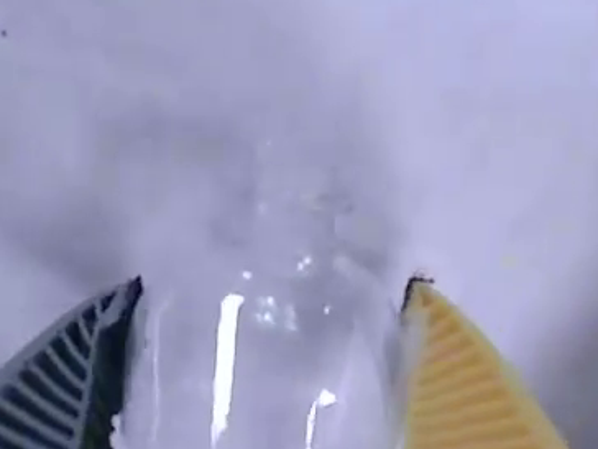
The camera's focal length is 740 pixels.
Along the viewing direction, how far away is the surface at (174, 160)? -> 116 millimetres
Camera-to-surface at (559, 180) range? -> 126 millimetres
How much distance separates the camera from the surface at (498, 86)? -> 119 millimetres
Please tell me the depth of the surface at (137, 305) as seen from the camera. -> 118 millimetres
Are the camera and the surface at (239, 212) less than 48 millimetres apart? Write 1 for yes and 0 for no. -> 0
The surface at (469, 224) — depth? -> 127 millimetres
